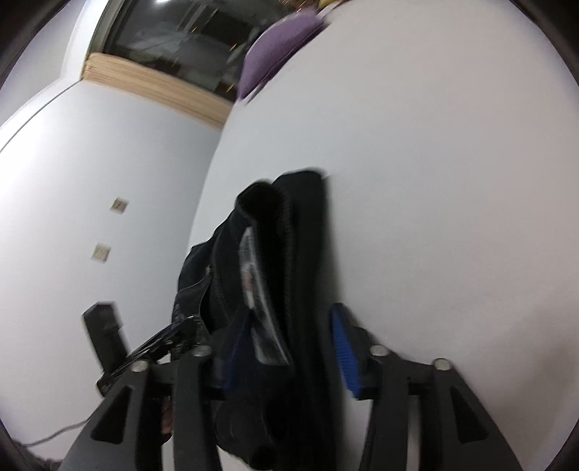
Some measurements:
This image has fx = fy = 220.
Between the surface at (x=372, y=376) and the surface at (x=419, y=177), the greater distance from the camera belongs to the surface at (x=419, y=177).
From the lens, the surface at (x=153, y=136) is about 65 in away.
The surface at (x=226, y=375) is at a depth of 3 in.
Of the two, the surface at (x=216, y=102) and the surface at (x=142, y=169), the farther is the surface at (x=216, y=102).
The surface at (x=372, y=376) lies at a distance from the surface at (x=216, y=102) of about 108 in.
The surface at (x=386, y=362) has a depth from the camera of 3 in.
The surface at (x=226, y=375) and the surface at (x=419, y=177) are 6 in apart.
